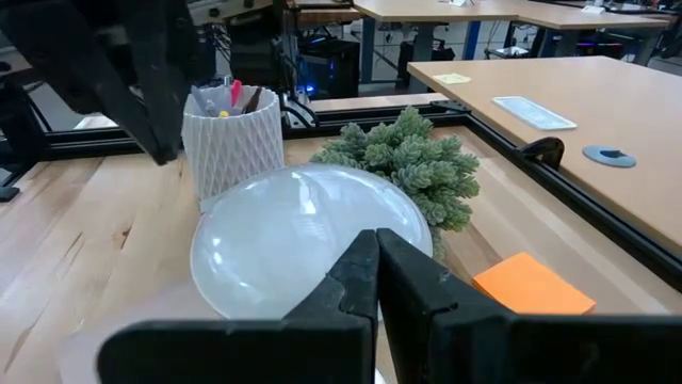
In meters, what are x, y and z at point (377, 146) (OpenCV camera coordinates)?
(0.030, -0.034, 0.282)

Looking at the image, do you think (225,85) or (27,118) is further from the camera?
(27,118)

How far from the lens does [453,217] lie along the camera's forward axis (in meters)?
0.28

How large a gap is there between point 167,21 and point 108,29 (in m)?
0.03

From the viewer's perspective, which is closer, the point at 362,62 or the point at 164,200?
the point at 164,200

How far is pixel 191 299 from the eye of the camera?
31.0 centimetres

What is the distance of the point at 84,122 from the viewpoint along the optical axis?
63.7cm

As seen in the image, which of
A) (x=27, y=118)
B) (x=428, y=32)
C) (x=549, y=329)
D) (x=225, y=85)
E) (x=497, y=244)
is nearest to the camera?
(x=549, y=329)

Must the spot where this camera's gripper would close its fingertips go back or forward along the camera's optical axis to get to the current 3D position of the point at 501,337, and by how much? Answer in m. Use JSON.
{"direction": "back", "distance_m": 0.072}

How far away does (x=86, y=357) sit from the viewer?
0.26 metres

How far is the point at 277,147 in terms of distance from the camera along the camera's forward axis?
0.42m

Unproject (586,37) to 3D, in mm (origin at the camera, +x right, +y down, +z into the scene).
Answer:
(1652, -1009, 2313)

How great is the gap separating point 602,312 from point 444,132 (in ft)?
1.23

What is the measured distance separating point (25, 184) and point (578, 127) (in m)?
0.91

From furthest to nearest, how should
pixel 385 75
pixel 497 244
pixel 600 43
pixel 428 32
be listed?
pixel 385 75, pixel 600 43, pixel 428 32, pixel 497 244

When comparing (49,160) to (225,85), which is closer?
(225,85)

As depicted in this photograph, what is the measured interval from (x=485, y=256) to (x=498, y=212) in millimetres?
85

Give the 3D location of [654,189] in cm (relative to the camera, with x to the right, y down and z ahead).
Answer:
(43.4, 0.2, 47.6)

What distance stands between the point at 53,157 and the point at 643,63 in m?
3.23

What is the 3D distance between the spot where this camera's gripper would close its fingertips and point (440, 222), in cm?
18.1

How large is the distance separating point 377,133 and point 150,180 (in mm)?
342

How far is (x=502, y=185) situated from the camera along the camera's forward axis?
0.48m

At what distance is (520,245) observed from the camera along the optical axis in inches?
14.75

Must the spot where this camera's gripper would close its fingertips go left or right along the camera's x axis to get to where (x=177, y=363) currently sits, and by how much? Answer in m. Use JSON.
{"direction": "left", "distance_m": 0.027}

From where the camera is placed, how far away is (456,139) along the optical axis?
11.52 inches

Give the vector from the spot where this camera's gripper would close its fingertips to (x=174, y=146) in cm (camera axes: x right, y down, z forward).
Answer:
(-8.2, -3.6, 3.9)

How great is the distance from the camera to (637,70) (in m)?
1.03
